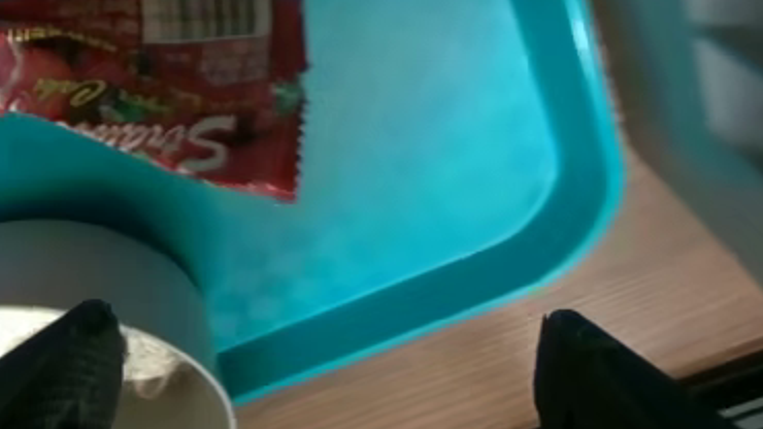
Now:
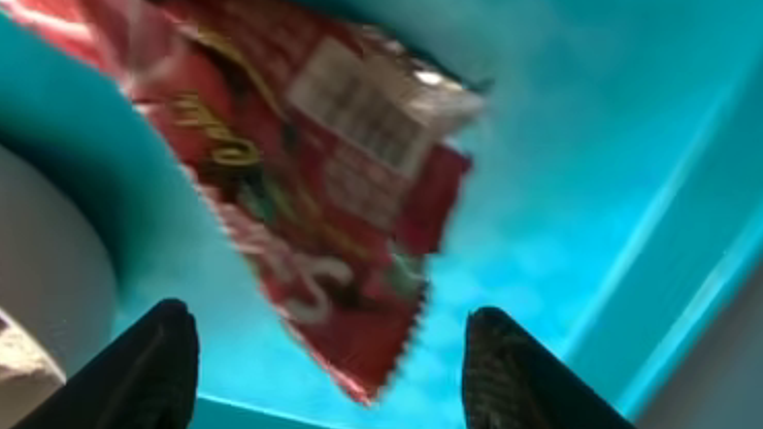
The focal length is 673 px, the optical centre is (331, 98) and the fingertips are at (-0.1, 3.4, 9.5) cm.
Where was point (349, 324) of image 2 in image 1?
[250, 153]
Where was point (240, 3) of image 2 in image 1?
[67, 2]
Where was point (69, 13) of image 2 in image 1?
out of view
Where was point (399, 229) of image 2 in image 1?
[273, 72]
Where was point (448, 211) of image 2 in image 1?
[303, 35]
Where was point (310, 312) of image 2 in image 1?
[209, 161]
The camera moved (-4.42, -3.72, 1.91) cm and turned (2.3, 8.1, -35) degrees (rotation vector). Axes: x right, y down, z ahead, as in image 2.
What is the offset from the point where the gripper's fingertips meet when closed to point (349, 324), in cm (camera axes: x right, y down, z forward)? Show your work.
In image 1: (250, 153)
Lens distortion: small
Corrected for the turn = (250, 153) rotated by (-2.3, -8.1, 35) degrees = (131, 94)
Disparity in y = 94 - 324 = -230 px
Pixels from centre = 94 - 98 = -4 px
Depth = (focal length * move down - pixels from centre * move ahead) / disparity = (673 * (-3.72) - (-4) * 1.91) / (-230) = (-2503.56 - (-7.64)) / (-230) = -2495.92 / (-230) = 10.9 cm
Right of the camera = (x - centre x) * depth / focal length = (349 - 331) * 10.9 / 673 = 0.3 cm
Down from the camera = (y - centre y) * depth / focal length = (324 - 98) * 10.9 / 673 = 3.7 cm
From the fingertips = (right, down, depth) - fingertips = (0.3, 3.7, 10.9) - (-0.1, 3.4, 9.5) = (0.4, 0.3, 1.4) cm
Is that point where the fingertips would close? maybe
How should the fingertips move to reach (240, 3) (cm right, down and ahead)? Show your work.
In image 1: (67, 2)
Lens distortion: small
Corrected for the turn = (67, 2) rotated by (-2.3, -8.1, 35) degrees = (62, -146)
Disparity in x = 62 - 240 = -178 px
Pixels from centre = 62 - 331 = -269 px
Depth = (focal length * move right - pixels from centre * move ahead) / disparity = (673 * (-4.42) - (-269) * 1.91) / (-178) = (-2974.66 - (-513.79)) / (-178) = -2460.87 / (-178) = 13.8 cm
Right of the camera = (x - centre x) * depth / focal length = (240 - 331) * 13.8 / 673 = -1.9 cm
Down from the camera = (y - centre y) * depth / focal length = (3 - 98) * 13.8 / 673 = -1.9 cm
From the fingertips = (right, down, depth) - fingertips = (-1.9, -1.9, 13.8) - (-0.1, 3.4, 9.5) = (-1.8, -5.3, 4.3) cm
Is that point where the fingertips would close? no
